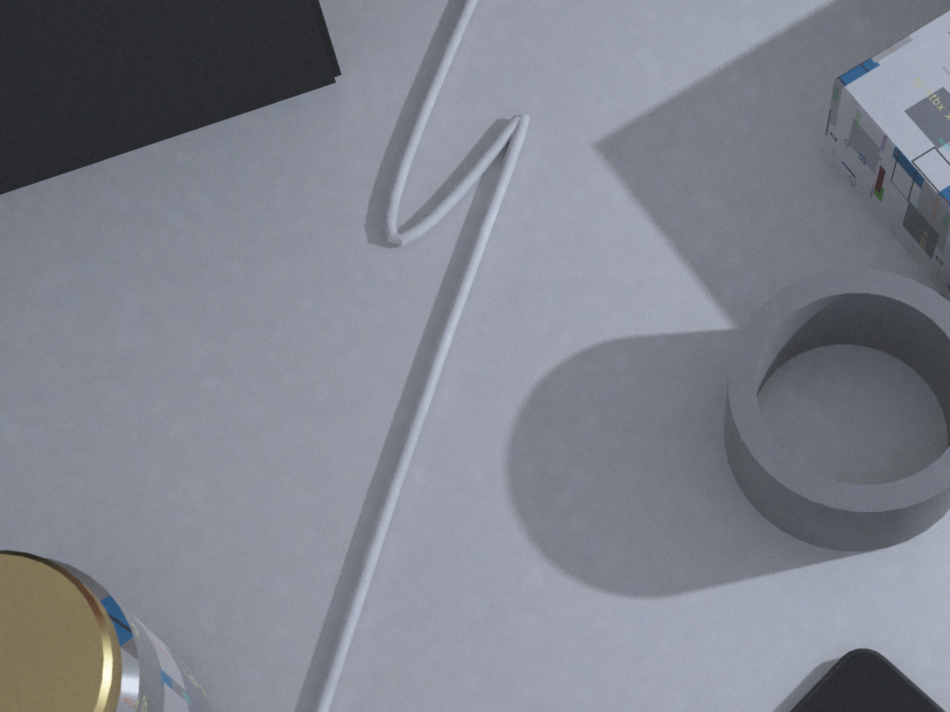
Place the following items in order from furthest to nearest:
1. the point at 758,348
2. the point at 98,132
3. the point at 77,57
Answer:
the point at 98,132 → the point at 77,57 → the point at 758,348

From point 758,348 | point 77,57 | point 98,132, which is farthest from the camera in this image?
point 98,132

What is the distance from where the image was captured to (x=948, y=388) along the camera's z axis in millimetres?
657

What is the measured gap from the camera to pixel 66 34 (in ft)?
2.212

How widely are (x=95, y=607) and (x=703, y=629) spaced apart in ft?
0.764

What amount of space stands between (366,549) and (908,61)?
28.4 centimetres

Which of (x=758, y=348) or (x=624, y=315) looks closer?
(x=758, y=348)

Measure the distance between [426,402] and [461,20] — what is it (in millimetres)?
181

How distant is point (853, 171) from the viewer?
0.705 meters

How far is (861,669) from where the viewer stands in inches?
24.72

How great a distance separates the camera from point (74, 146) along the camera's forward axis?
0.741 meters

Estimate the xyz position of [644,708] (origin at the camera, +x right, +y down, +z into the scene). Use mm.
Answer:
(63, 131, 638)

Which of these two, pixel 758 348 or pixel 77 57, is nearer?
pixel 758 348

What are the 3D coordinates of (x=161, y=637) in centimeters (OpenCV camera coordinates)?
(-12.1, 10.9, 66.7)

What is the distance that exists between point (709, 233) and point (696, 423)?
84 mm

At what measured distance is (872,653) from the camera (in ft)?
2.068

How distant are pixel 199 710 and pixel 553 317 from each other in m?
0.211

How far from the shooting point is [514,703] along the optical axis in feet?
2.112

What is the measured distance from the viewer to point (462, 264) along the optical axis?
71.9 centimetres

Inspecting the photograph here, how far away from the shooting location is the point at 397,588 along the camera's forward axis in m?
0.666

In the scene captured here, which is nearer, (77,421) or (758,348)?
(758,348)

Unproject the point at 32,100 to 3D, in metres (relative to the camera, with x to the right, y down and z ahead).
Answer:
(-0.181, -0.105, 0.703)

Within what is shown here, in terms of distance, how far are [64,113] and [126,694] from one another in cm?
27.8
